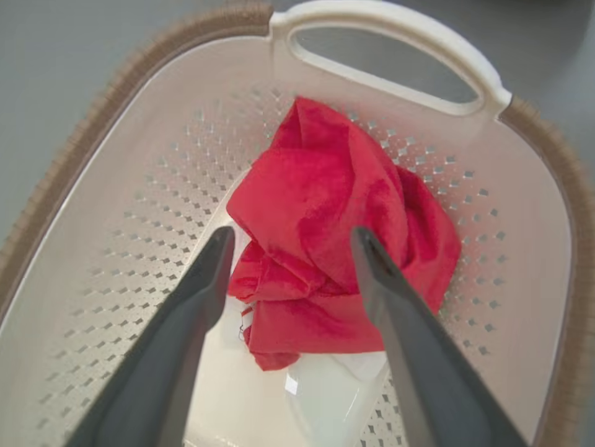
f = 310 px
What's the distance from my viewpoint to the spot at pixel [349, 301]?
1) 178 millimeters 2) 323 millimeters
1
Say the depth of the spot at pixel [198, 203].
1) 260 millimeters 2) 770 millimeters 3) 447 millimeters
1
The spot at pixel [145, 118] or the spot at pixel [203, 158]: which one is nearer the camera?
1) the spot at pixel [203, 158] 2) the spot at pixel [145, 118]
2
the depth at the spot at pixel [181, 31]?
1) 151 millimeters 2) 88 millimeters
1
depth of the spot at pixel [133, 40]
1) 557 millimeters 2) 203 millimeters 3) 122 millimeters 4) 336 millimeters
4
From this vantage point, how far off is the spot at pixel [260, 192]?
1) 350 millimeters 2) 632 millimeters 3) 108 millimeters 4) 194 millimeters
4
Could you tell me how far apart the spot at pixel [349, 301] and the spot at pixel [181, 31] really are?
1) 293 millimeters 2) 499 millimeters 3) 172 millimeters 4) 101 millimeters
3
